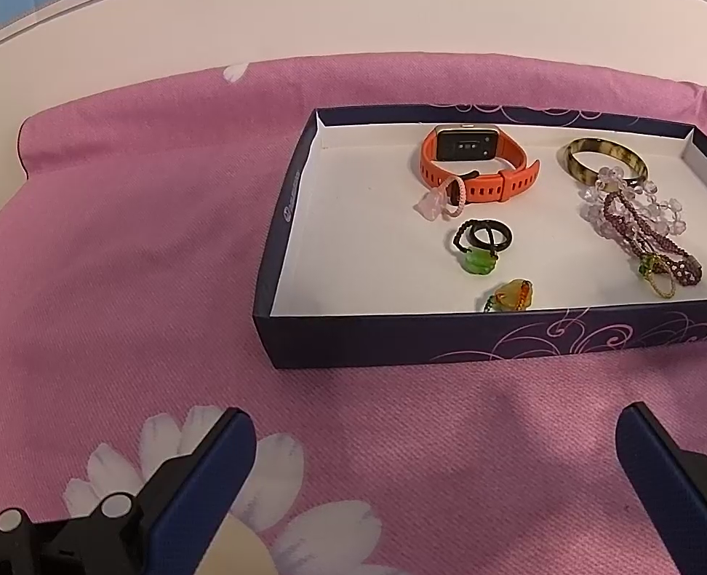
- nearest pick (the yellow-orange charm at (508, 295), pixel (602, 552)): Pixel (602, 552)
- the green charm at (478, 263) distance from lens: 20.2 cm
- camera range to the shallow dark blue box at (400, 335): 16.2 cm
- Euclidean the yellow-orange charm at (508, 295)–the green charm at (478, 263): 2.6 cm
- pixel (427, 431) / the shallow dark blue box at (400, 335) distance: 3.7 cm
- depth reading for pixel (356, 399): 16.8 cm
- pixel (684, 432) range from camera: 13.5 cm
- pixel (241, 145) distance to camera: 33.3 cm
